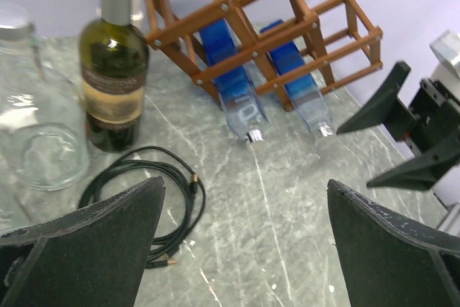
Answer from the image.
Prompt: Distance, please: fingertips to the silver cap at x=254, y=136. Answer in inches. Answer in JSON.
Response: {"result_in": 12.7}

Prompt: Gripper needs to go left or right to reach the bottle at x=113, y=46? Answer in JSON.
Response: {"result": "left"}

Prompt: Depth of the bottle at x=113, y=46 from the viewer? Answer in inches. Answer in JSON.
Response: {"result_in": 11.5}

